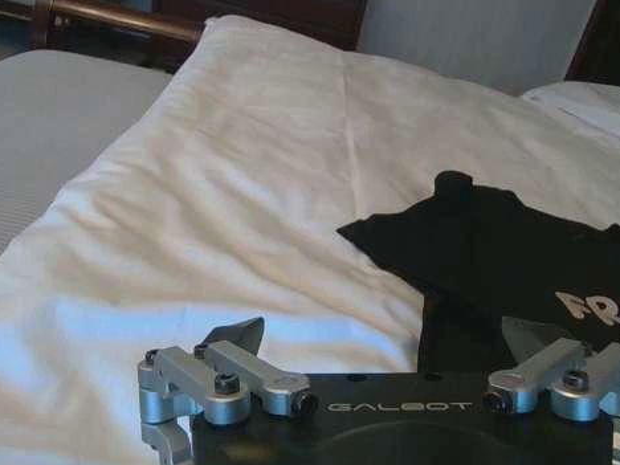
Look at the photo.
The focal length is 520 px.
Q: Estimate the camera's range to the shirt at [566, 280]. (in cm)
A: 55.6
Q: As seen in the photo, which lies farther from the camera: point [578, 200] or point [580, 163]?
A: point [580, 163]
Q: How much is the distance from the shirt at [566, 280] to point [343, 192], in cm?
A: 26.9
